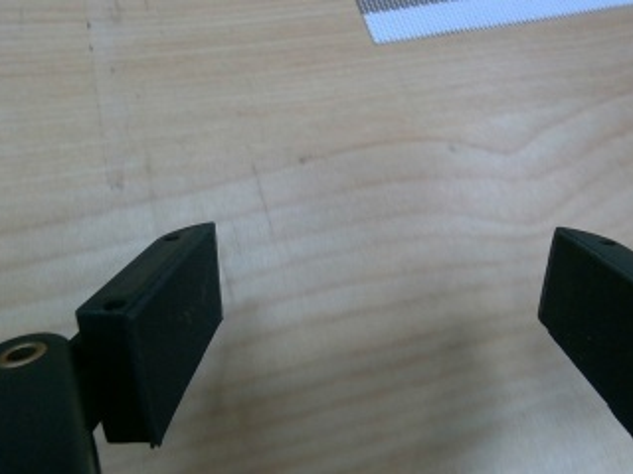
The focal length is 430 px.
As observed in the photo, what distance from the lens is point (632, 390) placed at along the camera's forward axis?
0.229ft

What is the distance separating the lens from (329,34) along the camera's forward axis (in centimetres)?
15.3

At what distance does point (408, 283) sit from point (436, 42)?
0.301 feet

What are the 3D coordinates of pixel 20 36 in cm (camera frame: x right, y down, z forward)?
(-9.9, -6.7, 14.9)

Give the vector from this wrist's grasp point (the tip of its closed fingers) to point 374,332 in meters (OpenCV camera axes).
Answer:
(-0.001, 0.018, 0.002)

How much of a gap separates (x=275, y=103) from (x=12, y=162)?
8.0 centimetres

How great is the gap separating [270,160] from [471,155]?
64 mm

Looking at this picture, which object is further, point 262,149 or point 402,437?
point 262,149

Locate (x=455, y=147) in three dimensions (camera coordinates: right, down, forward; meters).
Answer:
(0.045, -0.029, 0.137)

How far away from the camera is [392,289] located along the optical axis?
0.119 meters

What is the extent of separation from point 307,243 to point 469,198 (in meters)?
0.052

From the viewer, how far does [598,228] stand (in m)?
0.127

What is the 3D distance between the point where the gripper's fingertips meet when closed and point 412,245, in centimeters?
1.7

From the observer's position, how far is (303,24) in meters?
0.155

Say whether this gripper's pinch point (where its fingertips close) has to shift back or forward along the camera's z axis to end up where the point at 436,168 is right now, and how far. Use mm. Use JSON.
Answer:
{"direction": "forward", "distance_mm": 21}

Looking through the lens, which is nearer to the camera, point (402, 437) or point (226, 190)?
point (402, 437)

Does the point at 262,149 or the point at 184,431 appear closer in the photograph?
the point at 184,431

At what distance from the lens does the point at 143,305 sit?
67 millimetres

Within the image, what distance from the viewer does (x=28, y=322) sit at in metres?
0.115

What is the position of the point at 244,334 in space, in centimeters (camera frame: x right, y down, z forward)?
(-1.9, 2.6, 11.5)

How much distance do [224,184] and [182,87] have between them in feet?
0.128

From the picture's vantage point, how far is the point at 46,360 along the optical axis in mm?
63

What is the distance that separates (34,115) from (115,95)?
2.5cm

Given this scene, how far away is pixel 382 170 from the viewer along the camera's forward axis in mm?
133

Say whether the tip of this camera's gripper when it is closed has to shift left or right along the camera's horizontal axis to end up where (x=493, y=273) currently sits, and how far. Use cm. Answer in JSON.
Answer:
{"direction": "right", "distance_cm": 3.5}
